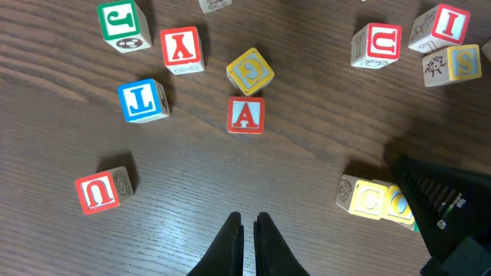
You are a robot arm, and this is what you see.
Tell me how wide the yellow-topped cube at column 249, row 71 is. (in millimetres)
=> 33
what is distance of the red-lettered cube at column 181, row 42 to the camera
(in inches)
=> 8.0
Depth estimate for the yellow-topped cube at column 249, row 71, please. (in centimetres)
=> 20.7
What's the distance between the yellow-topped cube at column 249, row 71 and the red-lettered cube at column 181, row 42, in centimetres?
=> 6.0
